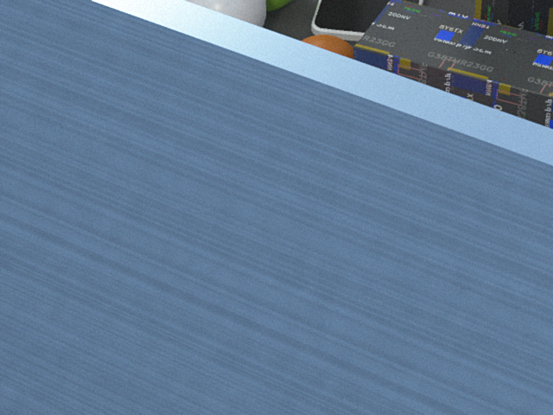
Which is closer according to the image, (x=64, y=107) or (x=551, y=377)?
(x=551, y=377)

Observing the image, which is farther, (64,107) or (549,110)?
(549,110)

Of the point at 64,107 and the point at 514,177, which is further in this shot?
the point at 64,107

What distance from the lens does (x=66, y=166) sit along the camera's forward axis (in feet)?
2.709

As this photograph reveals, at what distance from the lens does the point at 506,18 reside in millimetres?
1260

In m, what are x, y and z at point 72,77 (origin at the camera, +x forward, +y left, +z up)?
(0.789, 0.088, 0.056)

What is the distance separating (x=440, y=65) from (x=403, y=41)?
0.037 m

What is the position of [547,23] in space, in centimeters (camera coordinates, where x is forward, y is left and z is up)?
(128.1, -19.0, 12.9)

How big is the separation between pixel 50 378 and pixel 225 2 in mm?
452

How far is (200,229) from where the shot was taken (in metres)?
0.798

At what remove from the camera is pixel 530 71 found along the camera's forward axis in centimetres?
120.6

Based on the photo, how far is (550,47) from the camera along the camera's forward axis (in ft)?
4.027

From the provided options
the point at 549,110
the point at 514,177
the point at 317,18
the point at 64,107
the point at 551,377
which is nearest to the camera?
the point at 514,177

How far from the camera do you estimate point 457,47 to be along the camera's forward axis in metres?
1.229

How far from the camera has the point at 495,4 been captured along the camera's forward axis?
1.268 meters

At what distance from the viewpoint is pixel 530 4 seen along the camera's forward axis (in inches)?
49.72

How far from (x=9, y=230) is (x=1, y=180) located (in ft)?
0.099

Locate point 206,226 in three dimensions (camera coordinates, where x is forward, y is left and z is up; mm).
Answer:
(794, 30, -8)

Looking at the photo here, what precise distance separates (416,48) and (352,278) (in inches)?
19.33

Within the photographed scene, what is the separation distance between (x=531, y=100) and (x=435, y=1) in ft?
0.780

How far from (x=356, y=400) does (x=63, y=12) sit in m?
0.211

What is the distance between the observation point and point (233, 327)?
82.2 centimetres

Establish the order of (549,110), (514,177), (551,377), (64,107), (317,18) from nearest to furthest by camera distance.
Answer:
(514,177)
(551,377)
(64,107)
(549,110)
(317,18)
